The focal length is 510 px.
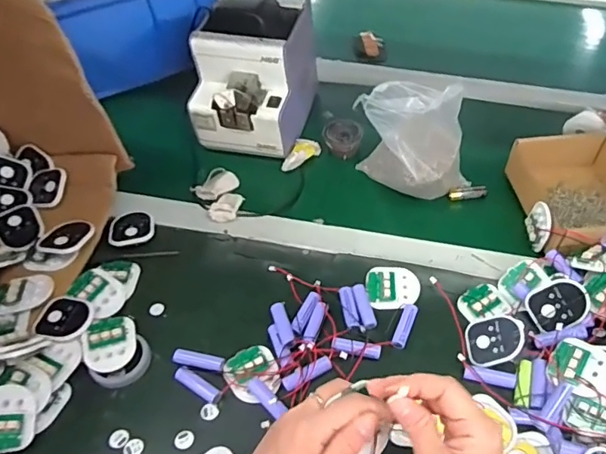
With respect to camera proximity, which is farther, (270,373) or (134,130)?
(134,130)

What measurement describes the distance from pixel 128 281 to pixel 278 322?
0.184 metres

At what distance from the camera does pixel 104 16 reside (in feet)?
2.467

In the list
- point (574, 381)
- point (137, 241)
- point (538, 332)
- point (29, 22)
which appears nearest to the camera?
point (574, 381)

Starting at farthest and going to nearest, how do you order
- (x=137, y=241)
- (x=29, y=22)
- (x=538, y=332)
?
(x=137, y=241) > (x=29, y=22) > (x=538, y=332)

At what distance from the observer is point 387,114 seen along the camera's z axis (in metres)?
0.569

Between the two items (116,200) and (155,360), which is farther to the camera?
(116,200)

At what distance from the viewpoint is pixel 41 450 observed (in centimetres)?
47.7

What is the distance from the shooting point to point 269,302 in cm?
54.9

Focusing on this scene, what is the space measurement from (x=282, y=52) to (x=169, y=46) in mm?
246

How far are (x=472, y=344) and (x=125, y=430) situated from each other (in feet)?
1.128

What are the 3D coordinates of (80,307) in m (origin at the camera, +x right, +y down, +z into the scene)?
(-0.225, 0.085, 0.550)

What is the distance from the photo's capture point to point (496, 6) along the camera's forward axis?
39.07 inches

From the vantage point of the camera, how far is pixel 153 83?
2.779ft

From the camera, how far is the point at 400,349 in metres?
0.500

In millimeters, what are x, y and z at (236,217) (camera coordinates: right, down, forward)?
(-77, -9, 634)

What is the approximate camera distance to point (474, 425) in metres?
0.306

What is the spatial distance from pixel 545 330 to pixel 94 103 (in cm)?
53.6

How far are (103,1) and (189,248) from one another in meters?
0.364

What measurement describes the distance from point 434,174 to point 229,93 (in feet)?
0.881

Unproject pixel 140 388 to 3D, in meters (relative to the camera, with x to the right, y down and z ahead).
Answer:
(-0.158, 0.160, 0.511)

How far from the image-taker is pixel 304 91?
750 mm

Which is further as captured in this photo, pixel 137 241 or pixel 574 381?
pixel 137 241
